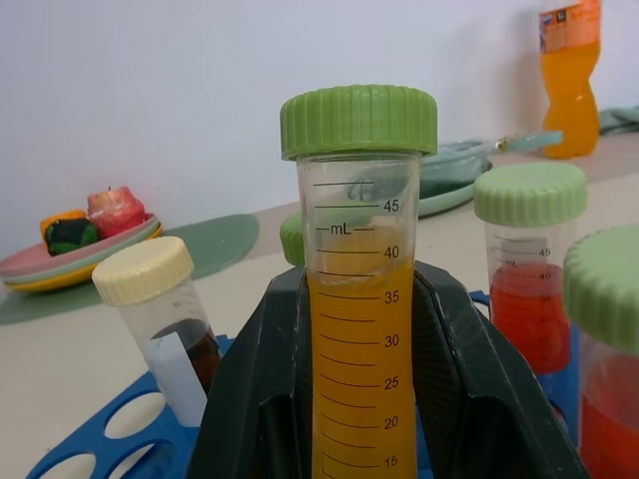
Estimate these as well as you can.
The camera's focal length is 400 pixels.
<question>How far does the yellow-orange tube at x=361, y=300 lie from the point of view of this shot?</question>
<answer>8.2 centimeters</answer>
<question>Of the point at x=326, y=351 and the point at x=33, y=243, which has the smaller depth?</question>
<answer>the point at x=326, y=351</answer>
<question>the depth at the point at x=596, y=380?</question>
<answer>9.5 centimeters</answer>
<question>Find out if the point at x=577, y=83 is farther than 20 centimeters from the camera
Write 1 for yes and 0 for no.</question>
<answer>1</answer>
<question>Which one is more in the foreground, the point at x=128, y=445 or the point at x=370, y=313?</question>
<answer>the point at x=370, y=313</answer>
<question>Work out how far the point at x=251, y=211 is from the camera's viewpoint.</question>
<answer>61.1 centimeters</answer>
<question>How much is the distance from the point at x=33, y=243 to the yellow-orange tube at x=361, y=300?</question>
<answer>68.6 centimeters</answer>
